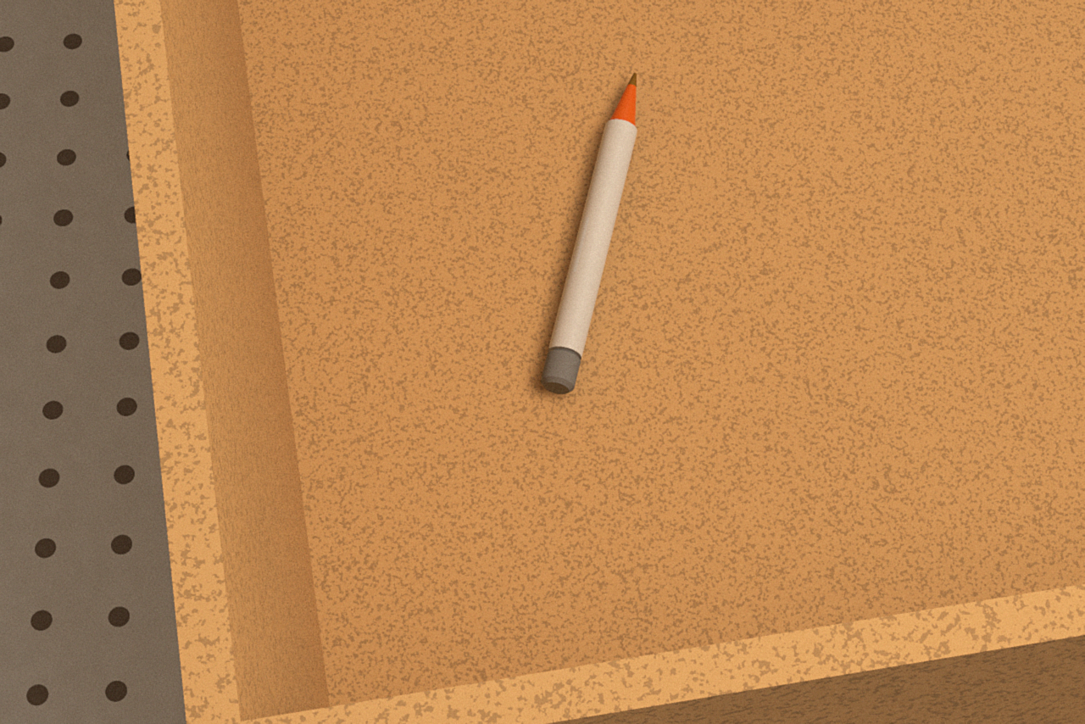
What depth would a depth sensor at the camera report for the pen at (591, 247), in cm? 51.3
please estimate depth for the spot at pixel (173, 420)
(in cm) 26.4
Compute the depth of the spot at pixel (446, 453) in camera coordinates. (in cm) 49.9
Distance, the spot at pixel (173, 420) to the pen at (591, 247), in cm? 25.8
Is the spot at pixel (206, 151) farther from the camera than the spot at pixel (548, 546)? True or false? false
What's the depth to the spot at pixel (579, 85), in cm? 54.3
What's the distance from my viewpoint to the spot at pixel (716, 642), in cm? 47.9
